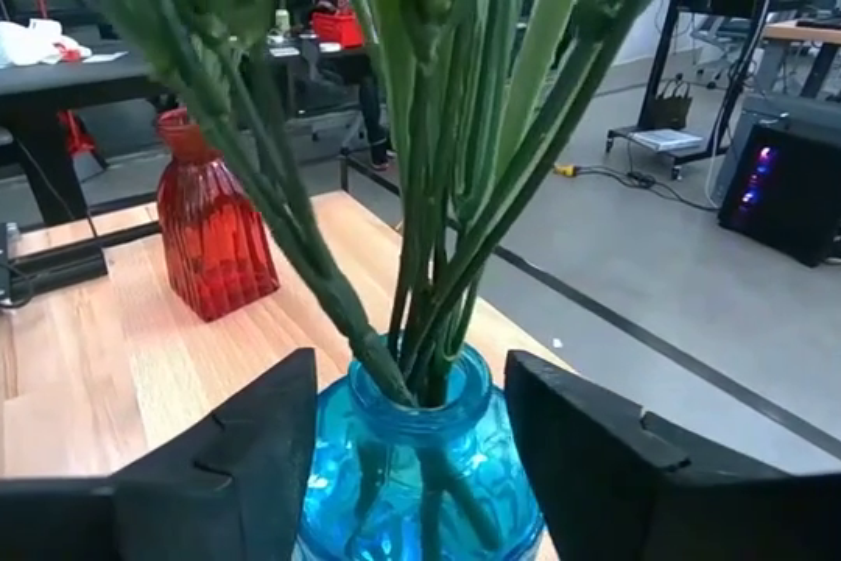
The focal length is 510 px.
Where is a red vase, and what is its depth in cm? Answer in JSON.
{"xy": [214, 234], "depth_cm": 28.2}
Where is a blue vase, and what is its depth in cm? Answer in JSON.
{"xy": [424, 454], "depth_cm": 10.0}
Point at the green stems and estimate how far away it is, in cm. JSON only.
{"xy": [439, 204], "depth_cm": 8.1}
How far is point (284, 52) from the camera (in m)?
2.207
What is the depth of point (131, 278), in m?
0.336
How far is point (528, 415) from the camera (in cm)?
9.1
